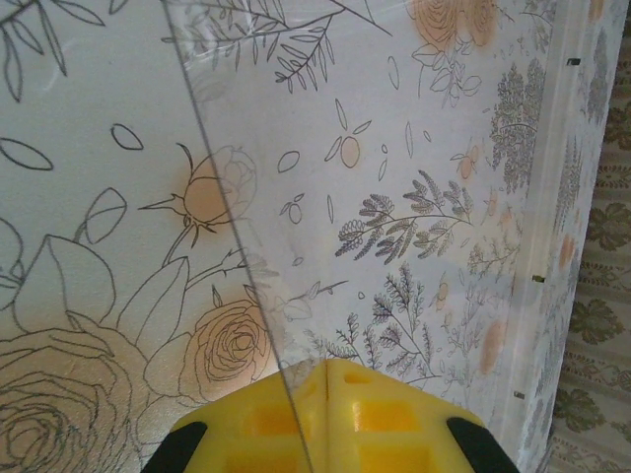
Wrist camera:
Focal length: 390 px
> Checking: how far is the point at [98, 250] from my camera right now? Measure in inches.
Around 3 inches
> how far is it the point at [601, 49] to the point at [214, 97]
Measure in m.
Around 0.47 meters
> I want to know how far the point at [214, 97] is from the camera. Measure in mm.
Around 80 millimeters
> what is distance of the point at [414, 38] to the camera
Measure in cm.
Around 13 centimeters
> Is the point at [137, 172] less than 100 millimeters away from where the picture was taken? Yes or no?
Yes
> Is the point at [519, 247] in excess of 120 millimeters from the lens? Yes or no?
Yes
